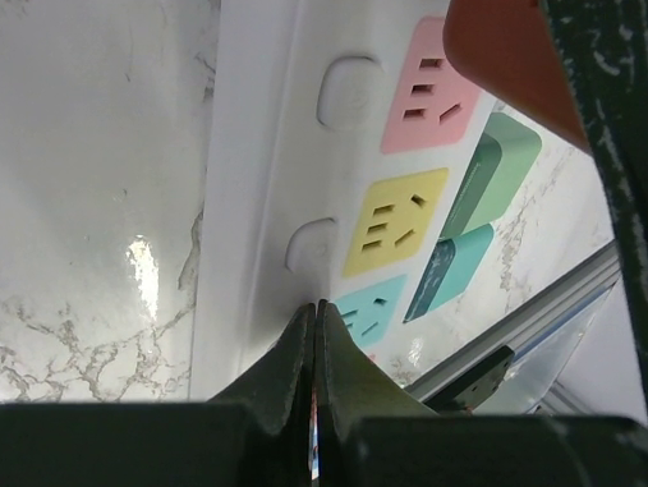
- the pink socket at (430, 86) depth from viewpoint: 13 cm
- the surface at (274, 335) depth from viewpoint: 15 cm
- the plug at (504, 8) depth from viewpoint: 8 cm
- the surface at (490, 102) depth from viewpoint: 14 cm
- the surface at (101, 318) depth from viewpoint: 14 cm
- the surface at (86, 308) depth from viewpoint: 14 cm
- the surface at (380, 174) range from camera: 13 cm
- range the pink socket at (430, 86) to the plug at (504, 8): 5 cm
